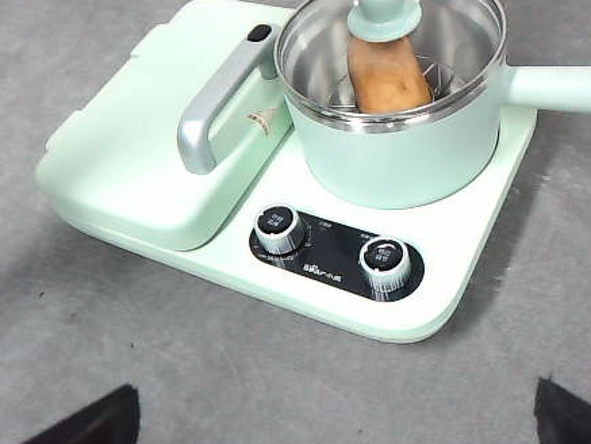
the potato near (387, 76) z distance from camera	41.2cm
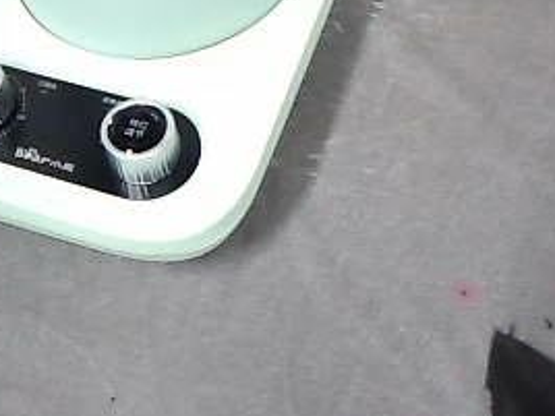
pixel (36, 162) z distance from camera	41.1cm
